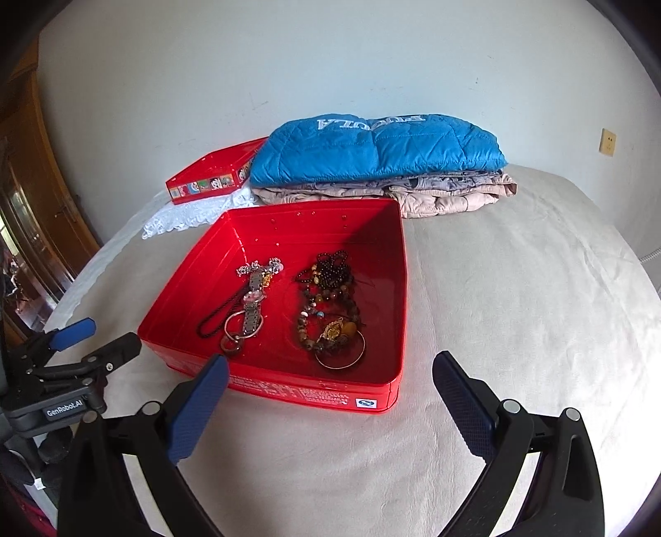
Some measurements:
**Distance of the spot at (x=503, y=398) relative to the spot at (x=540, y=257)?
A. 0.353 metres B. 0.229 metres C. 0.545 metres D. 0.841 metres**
B

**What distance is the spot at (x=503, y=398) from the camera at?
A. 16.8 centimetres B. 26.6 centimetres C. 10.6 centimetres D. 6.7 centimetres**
A

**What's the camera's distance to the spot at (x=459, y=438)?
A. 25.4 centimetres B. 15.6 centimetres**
B

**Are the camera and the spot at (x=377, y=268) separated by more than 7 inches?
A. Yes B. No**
A

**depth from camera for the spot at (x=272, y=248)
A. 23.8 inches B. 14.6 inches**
B

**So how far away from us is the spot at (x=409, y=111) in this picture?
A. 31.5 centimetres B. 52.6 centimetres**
B

